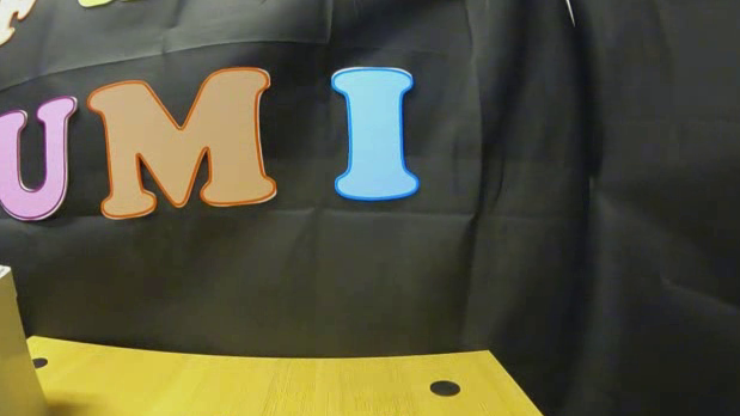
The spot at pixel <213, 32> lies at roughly 68.0 cm from the camera.
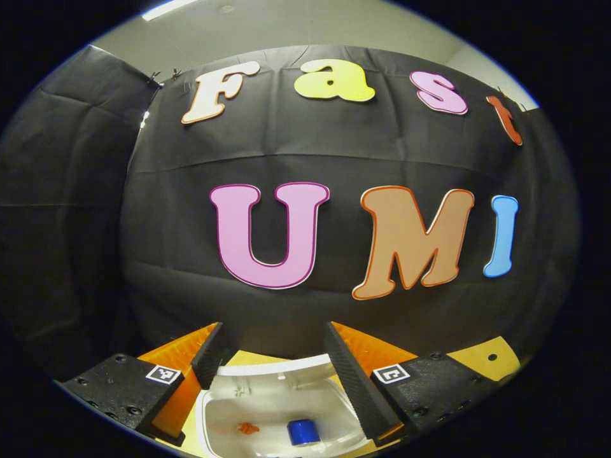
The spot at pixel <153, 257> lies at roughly 51.1 cm from the camera.
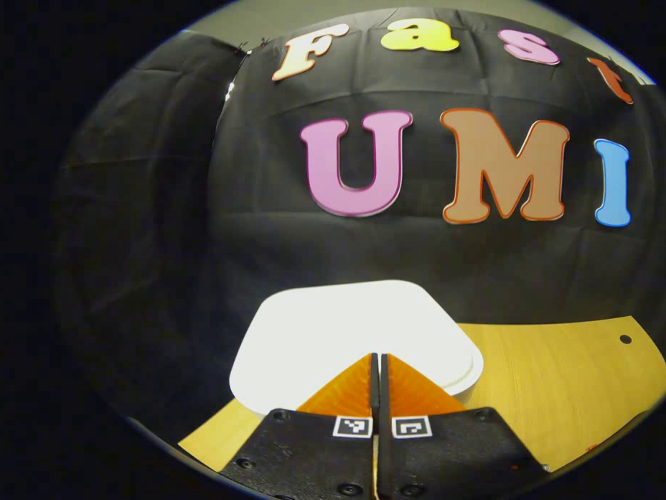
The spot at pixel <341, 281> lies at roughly 63.8 cm from the camera.
